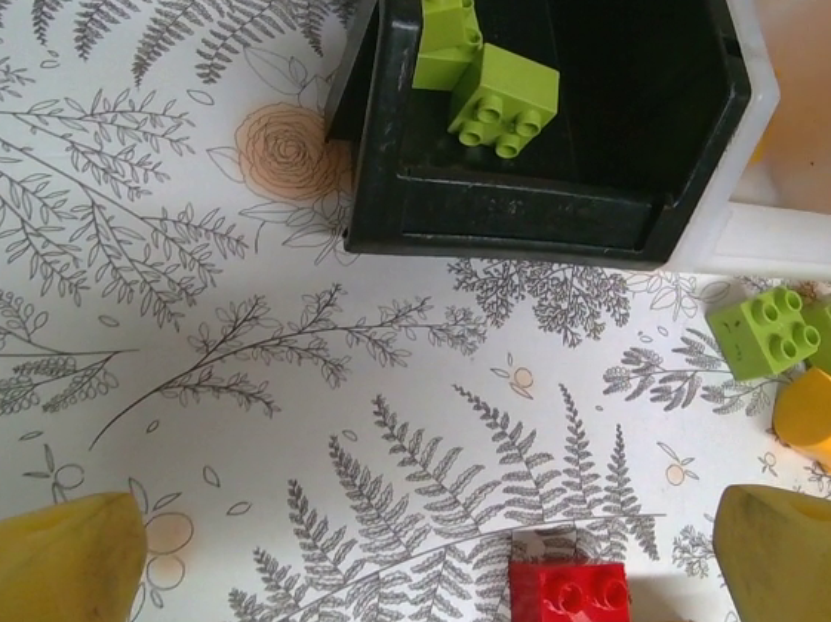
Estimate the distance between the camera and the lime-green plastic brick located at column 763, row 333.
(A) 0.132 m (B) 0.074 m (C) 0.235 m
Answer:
(C)
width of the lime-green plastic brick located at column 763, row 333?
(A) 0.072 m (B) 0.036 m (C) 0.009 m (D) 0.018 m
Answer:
(B)
